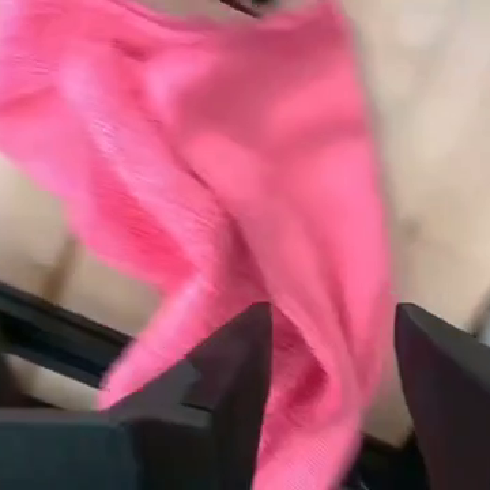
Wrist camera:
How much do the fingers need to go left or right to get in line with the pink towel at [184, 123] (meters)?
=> left: 0.055 meters
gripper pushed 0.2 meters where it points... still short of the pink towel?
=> no
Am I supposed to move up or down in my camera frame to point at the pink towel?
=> up
